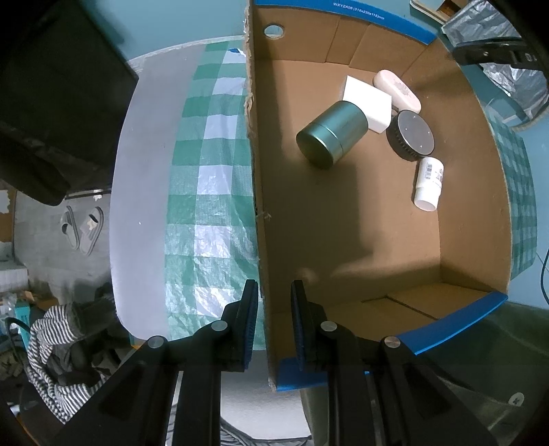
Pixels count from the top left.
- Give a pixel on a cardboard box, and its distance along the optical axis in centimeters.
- [359, 219], 20 cm
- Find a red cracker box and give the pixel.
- I can't answer that: there isn't a red cracker box in the photo.
